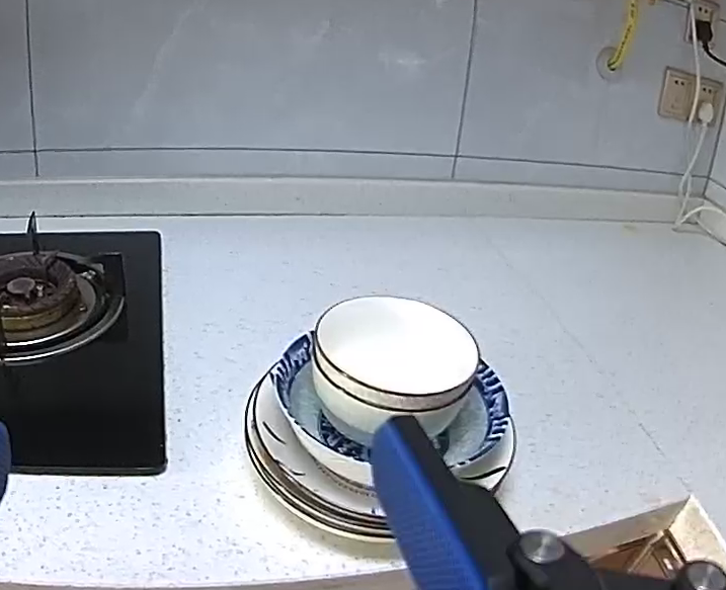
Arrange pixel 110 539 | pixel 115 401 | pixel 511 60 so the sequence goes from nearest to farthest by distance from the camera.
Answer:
pixel 110 539 < pixel 115 401 < pixel 511 60

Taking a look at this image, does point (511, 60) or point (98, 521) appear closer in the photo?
point (98, 521)

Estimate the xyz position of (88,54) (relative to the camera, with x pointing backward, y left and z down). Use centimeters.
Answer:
(-67.3, 32.9, -30.2)

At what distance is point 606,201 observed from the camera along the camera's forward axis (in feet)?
3.332

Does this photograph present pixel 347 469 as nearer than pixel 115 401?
Yes

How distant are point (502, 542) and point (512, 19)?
2.843ft

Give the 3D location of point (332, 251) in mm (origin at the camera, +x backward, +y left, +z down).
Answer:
(-774, 38, -54)

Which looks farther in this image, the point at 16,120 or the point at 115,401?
the point at 16,120

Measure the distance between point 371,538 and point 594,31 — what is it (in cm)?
82.0

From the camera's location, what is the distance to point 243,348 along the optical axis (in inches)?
22.70

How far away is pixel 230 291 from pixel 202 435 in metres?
0.220

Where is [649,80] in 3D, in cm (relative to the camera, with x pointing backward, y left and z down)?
(-93.7, -50.9, -34.1)

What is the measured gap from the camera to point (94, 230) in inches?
28.63

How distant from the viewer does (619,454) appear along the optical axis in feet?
1.717

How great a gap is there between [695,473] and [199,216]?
0.672 m

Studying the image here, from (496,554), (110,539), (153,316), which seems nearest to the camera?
(496,554)

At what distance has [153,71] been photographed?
2.333 feet

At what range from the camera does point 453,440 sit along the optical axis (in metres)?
0.437

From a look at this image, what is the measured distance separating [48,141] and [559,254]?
0.724 m

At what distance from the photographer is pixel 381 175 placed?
0.881 m

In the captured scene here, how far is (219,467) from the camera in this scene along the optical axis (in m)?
0.444

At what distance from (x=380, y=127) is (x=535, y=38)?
277mm

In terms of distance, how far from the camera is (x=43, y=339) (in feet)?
1.678
